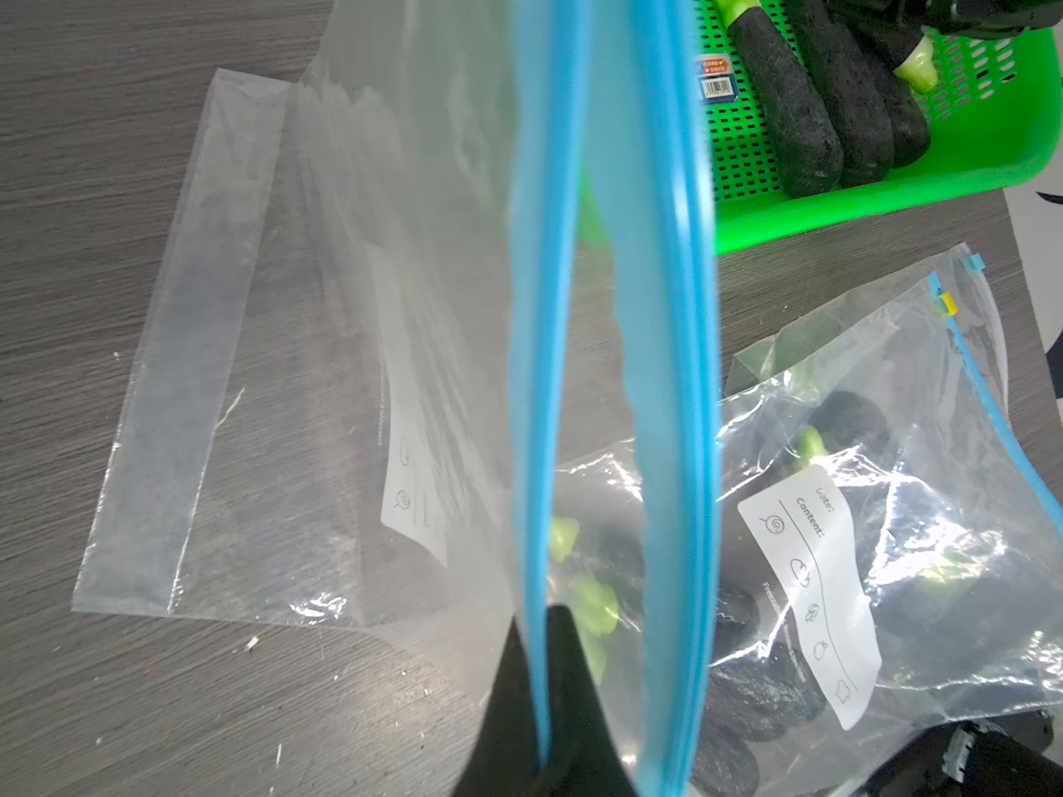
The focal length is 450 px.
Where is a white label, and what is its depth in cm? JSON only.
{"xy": [798, 519], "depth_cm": 23.2}
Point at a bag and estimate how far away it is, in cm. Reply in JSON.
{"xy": [914, 596], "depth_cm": 26.6}
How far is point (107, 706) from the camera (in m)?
0.210
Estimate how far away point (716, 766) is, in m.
0.261
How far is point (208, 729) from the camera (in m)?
0.222
